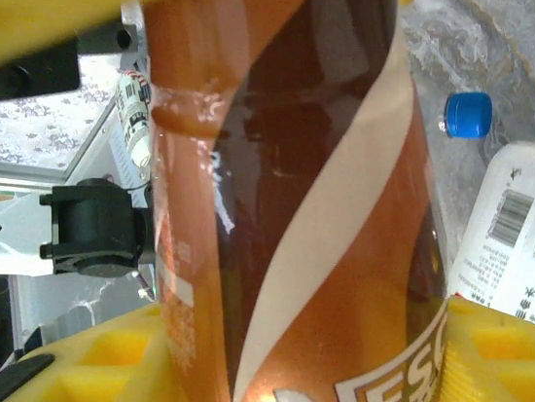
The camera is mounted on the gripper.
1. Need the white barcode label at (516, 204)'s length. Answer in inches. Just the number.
1.0
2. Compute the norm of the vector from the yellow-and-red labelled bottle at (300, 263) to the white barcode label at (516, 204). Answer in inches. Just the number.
6.9
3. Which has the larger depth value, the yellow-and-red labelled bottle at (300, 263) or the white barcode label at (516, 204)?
white barcode label
